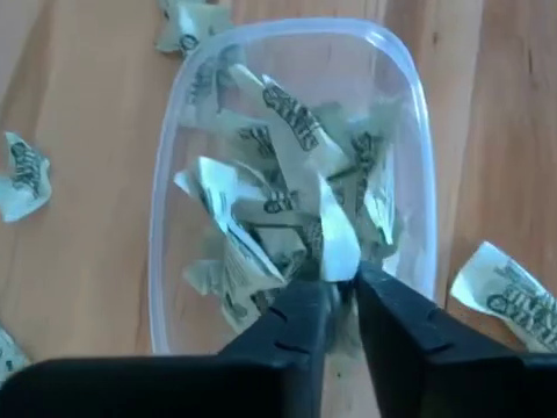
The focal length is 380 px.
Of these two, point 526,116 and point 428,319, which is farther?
point 526,116

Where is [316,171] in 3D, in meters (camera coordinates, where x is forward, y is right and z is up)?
(0.145, 0.015, 0.015)

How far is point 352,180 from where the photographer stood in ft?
0.474

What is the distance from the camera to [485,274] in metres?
0.148

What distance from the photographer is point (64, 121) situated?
8.55 inches

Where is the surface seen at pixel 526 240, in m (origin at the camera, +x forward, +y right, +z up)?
(0.150, 0.105, -0.013)

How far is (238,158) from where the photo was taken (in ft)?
0.531

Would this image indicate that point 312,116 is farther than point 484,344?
Yes

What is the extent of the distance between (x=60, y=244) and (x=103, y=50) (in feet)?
0.359

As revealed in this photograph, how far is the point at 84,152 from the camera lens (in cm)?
21.1

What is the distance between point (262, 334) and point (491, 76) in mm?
162

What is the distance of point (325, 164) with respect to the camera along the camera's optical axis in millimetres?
146

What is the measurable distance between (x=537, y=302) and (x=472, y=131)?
7.6cm

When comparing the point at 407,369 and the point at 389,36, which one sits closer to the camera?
the point at 407,369

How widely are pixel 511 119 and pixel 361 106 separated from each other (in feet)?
0.218

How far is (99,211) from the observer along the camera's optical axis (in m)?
0.204

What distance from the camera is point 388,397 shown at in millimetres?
76

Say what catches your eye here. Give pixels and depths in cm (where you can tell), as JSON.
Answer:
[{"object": "shallow clear plastic tub", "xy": [291, 173]}, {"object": "pale green-white paper packet", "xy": [333, 238], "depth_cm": 10.3}]
